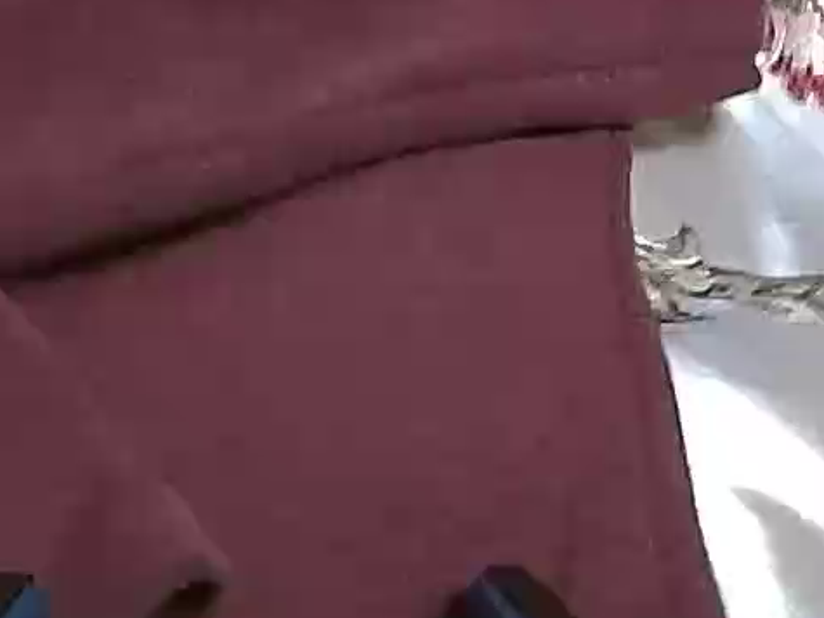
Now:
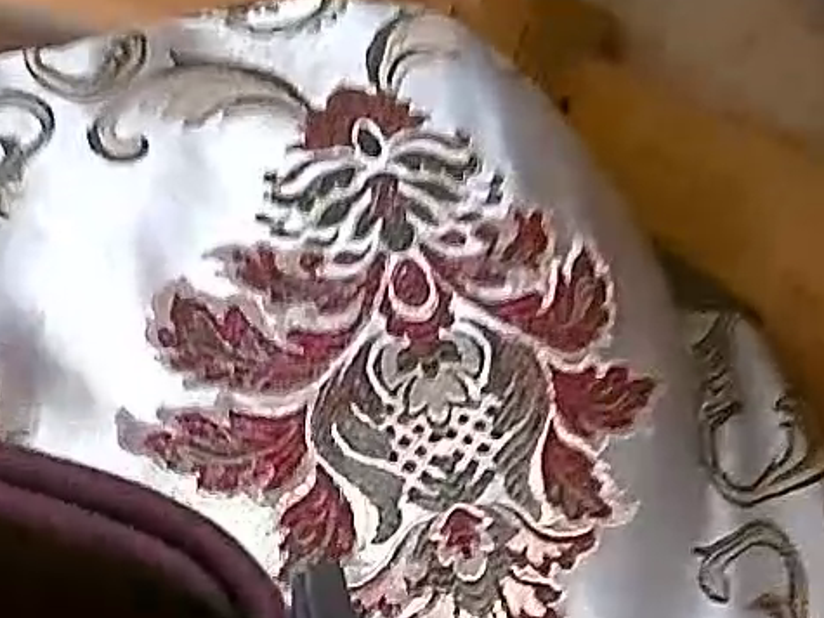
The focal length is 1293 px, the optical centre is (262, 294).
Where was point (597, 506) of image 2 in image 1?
out of view
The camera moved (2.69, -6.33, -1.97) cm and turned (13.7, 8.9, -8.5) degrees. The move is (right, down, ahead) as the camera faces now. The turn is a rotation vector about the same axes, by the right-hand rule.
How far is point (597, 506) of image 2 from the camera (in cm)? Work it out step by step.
In image 1: out of view, so can't triangulate
Depth ≈ 35.9 cm
